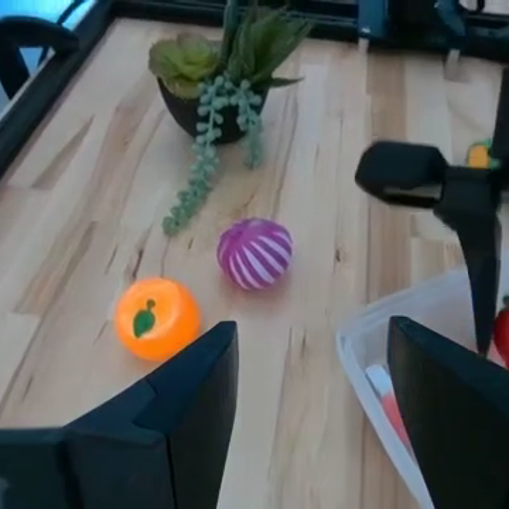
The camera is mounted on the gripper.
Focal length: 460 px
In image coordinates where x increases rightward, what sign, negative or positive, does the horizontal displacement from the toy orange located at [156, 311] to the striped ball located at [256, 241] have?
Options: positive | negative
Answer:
positive
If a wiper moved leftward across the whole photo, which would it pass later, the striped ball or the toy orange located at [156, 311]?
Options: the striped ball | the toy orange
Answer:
the toy orange
